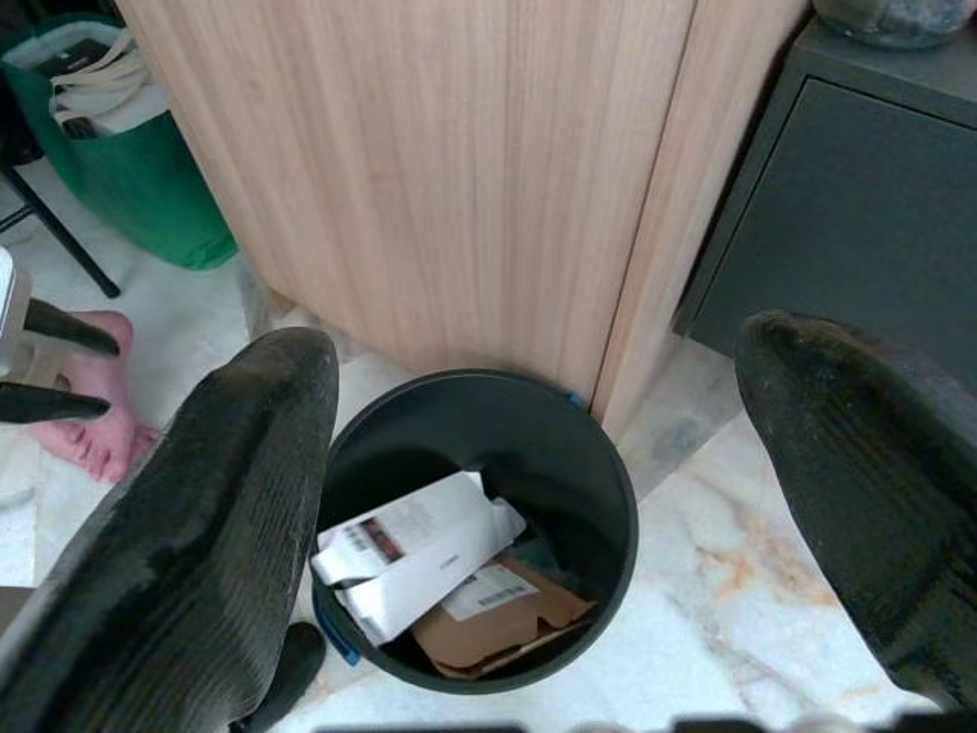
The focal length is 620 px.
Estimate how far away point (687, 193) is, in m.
0.415
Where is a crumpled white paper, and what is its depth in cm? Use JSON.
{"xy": [409, 558], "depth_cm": 58.3}
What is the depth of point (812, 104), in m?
0.437
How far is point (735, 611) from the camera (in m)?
0.749
